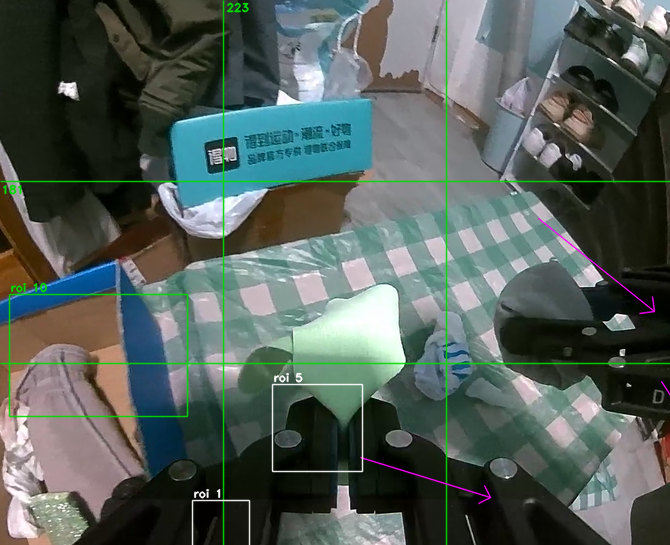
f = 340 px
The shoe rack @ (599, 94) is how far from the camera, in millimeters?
Looking through the camera, the shoe rack @ (599, 94) is about 759 mm away.
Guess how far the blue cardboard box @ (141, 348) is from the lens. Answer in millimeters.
The distance between the lens and the blue cardboard box @ (141, 348) is 220 mm.
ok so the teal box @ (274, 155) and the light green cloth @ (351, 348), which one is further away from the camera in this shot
Comparing the teal box @ (274, 155) with the light green cloth @ (351, 348), the object at greater depth is the teal box.
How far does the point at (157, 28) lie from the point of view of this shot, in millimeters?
The depth of the point at (157, 28) is 389 mm.
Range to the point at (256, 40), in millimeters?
The distance from the camera to the point at (256, 40) comes out to 413 mm.
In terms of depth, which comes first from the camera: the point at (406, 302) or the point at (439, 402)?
Comparing the point at (406, 302) and the point at (439, 402), the smaller distance from the camera belongs to the point at (439, 402).
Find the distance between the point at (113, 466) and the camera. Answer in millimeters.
The point at (113, 466) lies at roughly 195 mm from the camera.
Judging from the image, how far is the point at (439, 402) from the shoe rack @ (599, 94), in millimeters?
The Euclidean distance from the point at (439, 402) to the shoe rack @ (599, 94) measures 1168 mm.
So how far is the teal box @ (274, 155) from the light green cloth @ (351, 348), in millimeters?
distance from the teal box @ (274, 155) to the light green cloth @ (351, 348) is roughly 468 mm
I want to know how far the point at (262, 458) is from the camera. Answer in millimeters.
The distance from the camera to the point at (262, 458) comes out to 71 mm.
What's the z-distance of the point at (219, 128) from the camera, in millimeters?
The camera is separated from the point at (219, 128) by 447 mm.
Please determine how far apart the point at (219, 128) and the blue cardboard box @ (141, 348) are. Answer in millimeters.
From the point at (219, 128) to the blue cardboard box @ (141, 348) it is 352 mm.
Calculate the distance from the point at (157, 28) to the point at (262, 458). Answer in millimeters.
As the crow flies, the point at (157, 28) to the point at (262, 458) is 611 mm.
